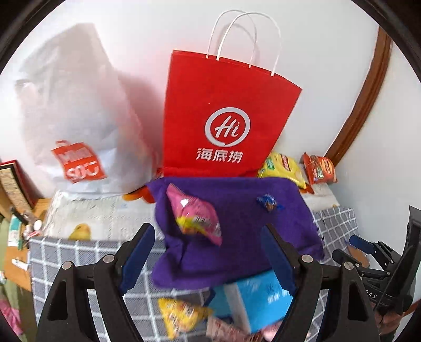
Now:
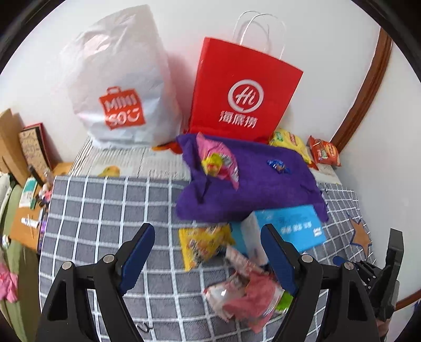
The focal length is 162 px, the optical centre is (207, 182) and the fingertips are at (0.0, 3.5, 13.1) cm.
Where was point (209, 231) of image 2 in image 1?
[186, 313]
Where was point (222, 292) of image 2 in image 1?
out of view
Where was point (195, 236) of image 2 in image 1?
[174, 311]
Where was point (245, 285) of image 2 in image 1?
out of view
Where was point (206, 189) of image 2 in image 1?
[184, 251]
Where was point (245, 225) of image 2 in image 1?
[229, 292]
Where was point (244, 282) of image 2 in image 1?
out of view
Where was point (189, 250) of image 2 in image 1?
[170, 322]
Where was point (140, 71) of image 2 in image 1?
[84, 120]
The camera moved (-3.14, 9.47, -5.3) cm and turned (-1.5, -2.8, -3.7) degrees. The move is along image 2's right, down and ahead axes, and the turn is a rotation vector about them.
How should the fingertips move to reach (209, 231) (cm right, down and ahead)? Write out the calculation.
In image 1: (186, 313)
Lens distortion: too large to triangulate
Depth ≈ 21.6 cm
Right of the camera ≈ 0.2 cm
Down from the camera ≈ 6.7 cm
Offset = (right, down, depth) - fingertips = (0.2, 6.7, 21.6) - (0.0, 3.5, 13.1) = (0.2, 3.2, 8.5) cm
Would the fingertips close on that exact spot? no
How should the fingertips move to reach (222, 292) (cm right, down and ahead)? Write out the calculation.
In image 1: out of view, so can't triangulate
Depth ≈ 19.3 cm
Right of the camera ≈ 2.1 cm
Down from the camera ≈ 15.8 cm
Offset = (right, down, depth) - fingertips = (2.1, 15.8, 19.3) - (0.0, 3.5, 13.1) = (2.1, 12.3, 6.2) cm
Would the fingertips close on that exact spot? no
